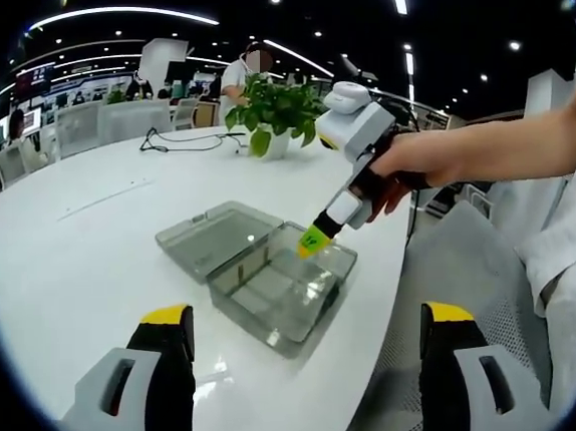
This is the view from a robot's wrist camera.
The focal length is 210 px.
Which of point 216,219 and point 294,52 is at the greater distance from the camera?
Looks like point 294,52.
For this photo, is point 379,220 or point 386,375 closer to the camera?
Should be point 386,375.
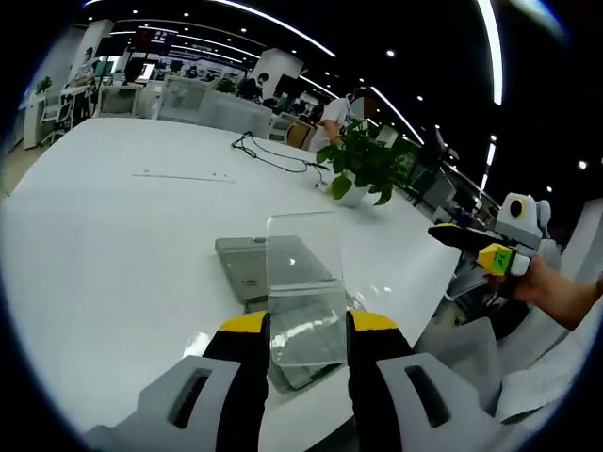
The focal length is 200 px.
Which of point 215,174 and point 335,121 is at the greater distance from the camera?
Looks like point 335,121.
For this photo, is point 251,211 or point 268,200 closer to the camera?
Should be point 251,211.
